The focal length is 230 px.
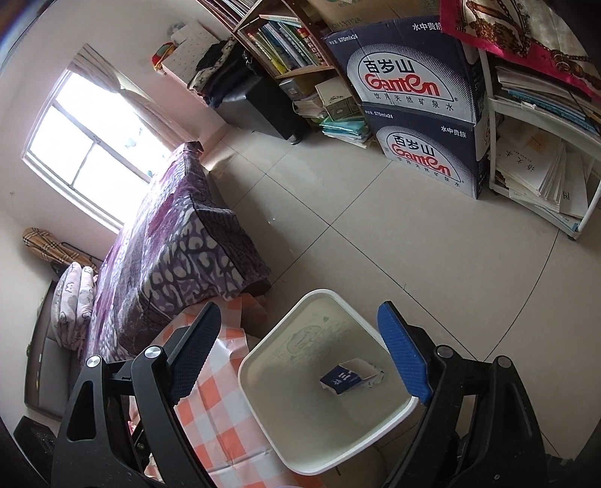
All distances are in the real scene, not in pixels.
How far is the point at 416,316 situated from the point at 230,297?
1.486 ft

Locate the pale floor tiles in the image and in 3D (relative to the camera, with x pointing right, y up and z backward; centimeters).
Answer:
(394, 244), at (25.2, 0.2, -58.5)

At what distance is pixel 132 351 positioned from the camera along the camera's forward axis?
0.578 meters

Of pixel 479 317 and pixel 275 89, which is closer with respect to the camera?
pixel 479 317

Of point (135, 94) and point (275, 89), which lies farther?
point (135, 94)

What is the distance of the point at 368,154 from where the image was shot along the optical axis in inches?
31.65

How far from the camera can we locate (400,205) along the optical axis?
2.064 feet

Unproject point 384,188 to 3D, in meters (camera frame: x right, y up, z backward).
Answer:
(0.268, 0.182, -0.690)

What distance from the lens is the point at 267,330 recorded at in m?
0.686

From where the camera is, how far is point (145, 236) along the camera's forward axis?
2.523 ft

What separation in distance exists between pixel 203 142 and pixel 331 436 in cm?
254.5

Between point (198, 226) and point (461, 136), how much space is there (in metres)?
0.657

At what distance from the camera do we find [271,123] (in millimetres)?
996

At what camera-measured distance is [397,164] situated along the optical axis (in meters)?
0.704

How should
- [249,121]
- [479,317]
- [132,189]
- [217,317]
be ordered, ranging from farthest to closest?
[132,189] → [249,121] → [479,317] → [217,317]

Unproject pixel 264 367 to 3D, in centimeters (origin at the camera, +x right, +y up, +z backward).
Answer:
(-6.4, -21.6, -36.6)

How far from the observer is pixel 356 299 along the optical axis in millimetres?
576

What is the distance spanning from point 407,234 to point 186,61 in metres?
1.958
